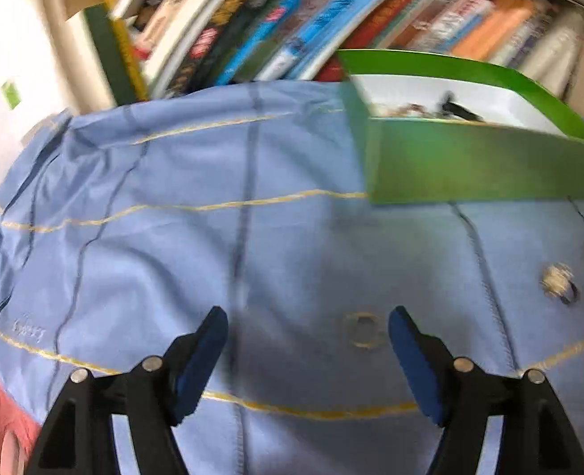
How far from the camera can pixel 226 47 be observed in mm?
267

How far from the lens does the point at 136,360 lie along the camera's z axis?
0.14m

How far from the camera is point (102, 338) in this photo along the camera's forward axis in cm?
15.4

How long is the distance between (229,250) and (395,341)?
0.13 meters

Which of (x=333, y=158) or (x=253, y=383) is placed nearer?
(x=253, y=383)

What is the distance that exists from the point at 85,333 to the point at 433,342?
22.5 centimetres

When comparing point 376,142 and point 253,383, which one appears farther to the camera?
point 376,142

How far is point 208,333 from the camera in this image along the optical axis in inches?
3.67

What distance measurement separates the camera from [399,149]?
15.7 cm

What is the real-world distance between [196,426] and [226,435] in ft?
0.06

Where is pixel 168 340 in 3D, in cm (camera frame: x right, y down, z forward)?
(-7.7, 6.3, 14.9)

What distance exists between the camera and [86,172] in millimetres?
283

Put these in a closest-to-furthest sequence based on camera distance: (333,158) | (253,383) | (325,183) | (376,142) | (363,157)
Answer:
(253,383)
(376,142)
(363,157)
(325,183)
(333,158)

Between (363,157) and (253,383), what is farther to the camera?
(363,157)

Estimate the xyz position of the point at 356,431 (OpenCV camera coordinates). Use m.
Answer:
(0.031, 0.097, 0.109)

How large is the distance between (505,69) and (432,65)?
125mm

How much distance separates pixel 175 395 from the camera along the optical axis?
0.210ft

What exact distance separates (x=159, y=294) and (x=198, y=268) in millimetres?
33

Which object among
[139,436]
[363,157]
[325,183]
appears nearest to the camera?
[139,436]

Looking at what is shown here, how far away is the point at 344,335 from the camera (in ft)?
0.47

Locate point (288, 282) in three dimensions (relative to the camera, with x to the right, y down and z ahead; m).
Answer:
(-0.002, 0.028, 0.169)

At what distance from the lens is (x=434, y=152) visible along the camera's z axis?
0.513 ft

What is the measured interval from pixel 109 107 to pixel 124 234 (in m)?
0.23
